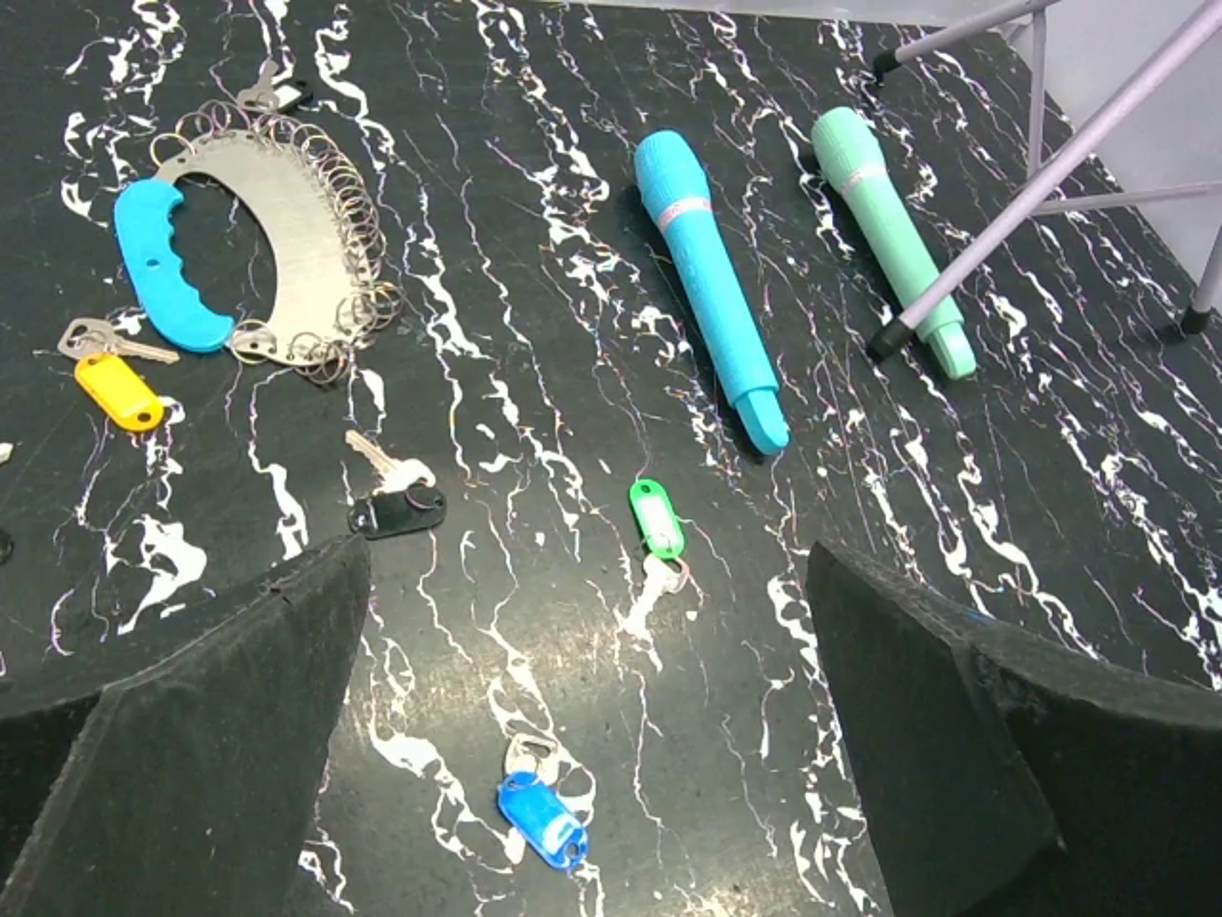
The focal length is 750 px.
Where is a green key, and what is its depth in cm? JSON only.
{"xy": [652, 505], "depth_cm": 41.8}
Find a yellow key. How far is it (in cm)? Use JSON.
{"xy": [121, 392], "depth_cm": 36.2}
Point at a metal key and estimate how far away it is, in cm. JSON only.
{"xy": [90, 335], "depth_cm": 37.3}
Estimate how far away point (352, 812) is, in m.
0.315
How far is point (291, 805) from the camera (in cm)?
11.3
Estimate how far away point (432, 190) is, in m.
0.481
